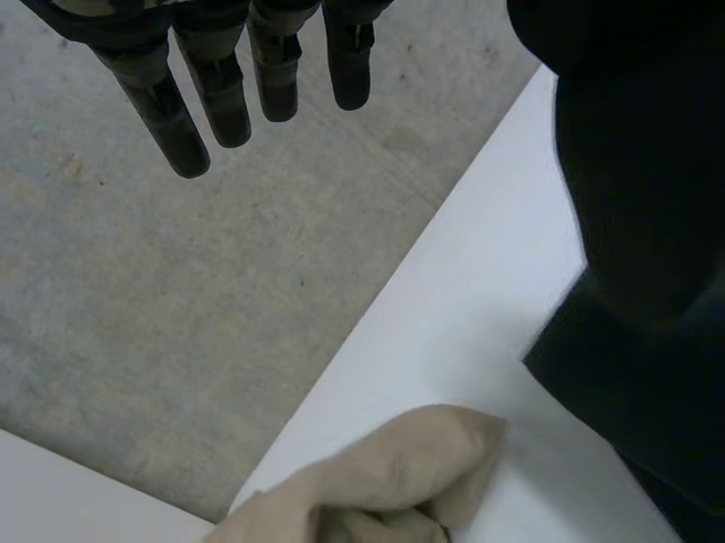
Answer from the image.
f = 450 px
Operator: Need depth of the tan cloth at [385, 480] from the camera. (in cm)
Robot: around 21.7cm
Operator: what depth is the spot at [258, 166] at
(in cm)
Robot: around 58.1cm
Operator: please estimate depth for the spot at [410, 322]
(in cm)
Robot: around 49.9cm
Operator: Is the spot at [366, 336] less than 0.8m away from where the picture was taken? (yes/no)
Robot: yes
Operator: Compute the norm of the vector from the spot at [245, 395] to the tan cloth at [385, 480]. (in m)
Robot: around 0.451m
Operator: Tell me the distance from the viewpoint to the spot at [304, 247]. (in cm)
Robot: around 61.2cm
